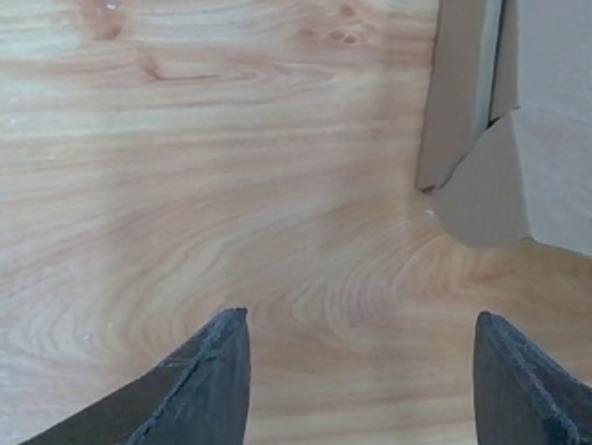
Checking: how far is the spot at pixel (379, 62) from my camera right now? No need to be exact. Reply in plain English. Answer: 0.31 meters from the camera.
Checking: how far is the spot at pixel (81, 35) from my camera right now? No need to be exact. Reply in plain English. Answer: 0.28 meters from the camera.
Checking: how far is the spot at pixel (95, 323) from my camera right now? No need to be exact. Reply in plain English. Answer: 0.27 meters from the camera.
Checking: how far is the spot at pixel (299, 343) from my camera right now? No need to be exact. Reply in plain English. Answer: 0.29 meters from the camera.
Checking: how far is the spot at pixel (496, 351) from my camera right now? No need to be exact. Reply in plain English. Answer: 0.12 meters from the camera.
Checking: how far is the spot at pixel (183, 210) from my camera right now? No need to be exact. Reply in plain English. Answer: 0.28 meters from the camera.
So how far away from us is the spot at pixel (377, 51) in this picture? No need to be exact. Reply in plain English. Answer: Looks like 0.31 meters.
